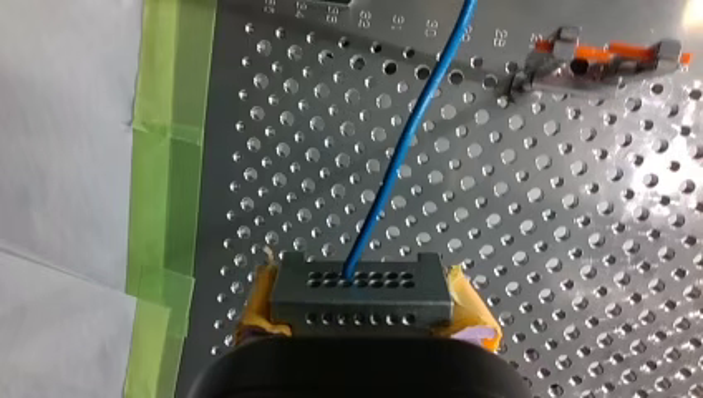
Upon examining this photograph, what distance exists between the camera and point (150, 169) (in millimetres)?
343

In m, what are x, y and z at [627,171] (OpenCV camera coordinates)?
(0.159, -0.024, 0.291)

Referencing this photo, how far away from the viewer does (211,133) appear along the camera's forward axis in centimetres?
33.0

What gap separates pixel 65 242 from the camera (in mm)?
367

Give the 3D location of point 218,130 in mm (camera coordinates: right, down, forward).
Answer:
(-89, -55, 329)

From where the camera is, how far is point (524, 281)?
0.313 m

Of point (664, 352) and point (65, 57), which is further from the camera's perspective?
point (65, 57)

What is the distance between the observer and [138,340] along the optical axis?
14.59 inches

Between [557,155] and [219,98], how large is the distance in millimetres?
213

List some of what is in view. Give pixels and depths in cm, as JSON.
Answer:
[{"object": "counter", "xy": [581, 206], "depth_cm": 29.9}, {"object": "green tape", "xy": [166, 166], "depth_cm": 34.0}]

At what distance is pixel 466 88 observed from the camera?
0.977ft

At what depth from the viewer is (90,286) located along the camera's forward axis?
370 mm

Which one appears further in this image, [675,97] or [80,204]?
[80,204]

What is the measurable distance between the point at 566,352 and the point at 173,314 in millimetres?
268

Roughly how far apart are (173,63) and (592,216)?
279 millimetres

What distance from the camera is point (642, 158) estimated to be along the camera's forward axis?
28.9 centimetres

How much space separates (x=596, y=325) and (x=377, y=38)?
0.222 meters

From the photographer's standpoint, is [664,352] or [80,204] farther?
[80,204]
